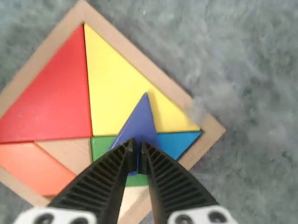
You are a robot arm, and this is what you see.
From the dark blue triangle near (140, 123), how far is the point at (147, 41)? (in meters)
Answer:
Estimated: 0.054 meters.
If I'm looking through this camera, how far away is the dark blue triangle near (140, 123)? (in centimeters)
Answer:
The depth is 12.9 centimeters.
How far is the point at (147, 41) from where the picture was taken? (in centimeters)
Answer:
Its depth is about 13.9 centimeters.
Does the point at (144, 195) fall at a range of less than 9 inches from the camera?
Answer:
yes
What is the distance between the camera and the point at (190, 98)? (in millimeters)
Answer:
It's roughly 137 millimeters from the lens.
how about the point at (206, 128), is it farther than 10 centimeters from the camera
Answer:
yes
